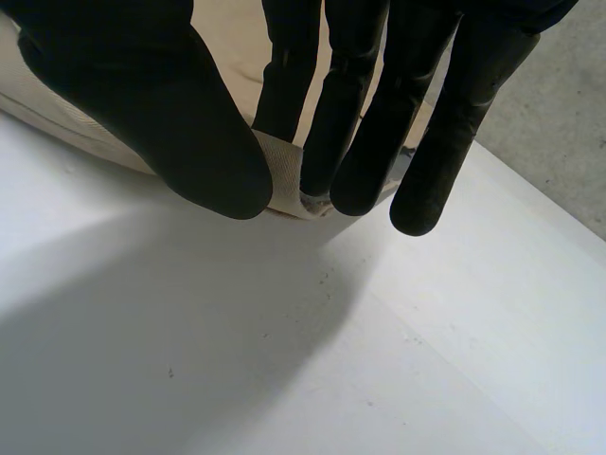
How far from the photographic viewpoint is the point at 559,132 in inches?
22.47

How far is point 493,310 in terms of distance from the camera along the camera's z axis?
0.236m

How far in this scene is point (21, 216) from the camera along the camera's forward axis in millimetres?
120

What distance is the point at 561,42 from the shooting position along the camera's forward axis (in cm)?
53.4

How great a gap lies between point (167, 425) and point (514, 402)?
167mm

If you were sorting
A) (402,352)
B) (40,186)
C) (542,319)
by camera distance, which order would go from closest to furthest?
(40,186) → (402,352) → (542,319)

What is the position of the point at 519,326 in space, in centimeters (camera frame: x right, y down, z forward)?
(14.1, 6.6, 23.8)

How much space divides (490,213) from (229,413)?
34.0cm

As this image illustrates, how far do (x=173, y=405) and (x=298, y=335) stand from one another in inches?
2.09

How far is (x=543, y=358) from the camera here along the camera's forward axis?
225 millimetres

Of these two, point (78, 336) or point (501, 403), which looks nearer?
point (78, 336)

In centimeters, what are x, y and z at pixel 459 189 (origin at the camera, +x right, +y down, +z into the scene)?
(16.3, -3.6, 37.8)

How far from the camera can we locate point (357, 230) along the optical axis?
21.8 centimetres

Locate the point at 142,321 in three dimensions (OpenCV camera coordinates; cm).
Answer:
(-4.9, 3.1, 11.6)

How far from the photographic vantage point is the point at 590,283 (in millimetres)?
383

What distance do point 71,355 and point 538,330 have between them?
0.270m

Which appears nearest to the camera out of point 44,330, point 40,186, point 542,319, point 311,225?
point 44,330

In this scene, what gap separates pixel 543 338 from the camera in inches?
9.57

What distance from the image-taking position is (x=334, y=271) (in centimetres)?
18.1

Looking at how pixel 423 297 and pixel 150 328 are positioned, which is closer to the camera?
pixel 150 328

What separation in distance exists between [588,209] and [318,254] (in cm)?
60.2

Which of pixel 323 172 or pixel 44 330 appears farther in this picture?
pixel 323 172

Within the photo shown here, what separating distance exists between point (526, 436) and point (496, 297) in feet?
0.323
